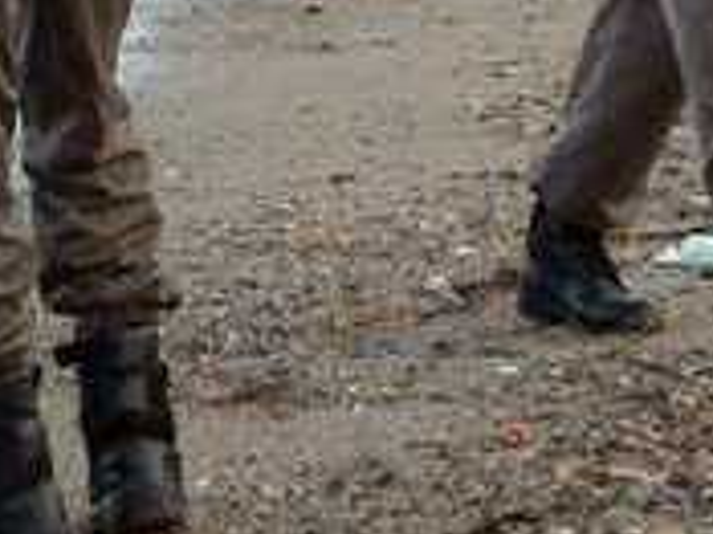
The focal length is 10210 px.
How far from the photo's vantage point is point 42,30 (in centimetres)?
1099

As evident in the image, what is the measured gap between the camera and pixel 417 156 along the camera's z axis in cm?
1672

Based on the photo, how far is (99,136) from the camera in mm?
11060

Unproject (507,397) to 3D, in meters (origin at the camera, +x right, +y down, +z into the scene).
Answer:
(0.18, 0.16, 12.44)

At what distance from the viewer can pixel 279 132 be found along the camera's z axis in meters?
17.7

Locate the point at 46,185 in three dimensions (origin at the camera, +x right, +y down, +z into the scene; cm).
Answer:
(-34, -9, 1113)

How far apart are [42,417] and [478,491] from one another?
21.9 inches

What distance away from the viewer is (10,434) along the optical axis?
11.0 m

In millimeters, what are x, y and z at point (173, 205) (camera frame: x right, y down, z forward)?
(-292, -97, 16299)

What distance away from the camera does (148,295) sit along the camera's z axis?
11.2 meters

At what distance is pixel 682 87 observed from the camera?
1278 centimetres

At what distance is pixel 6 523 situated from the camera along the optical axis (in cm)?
1098

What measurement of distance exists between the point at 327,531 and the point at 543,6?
8.88 m

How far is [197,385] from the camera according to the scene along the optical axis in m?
13.0
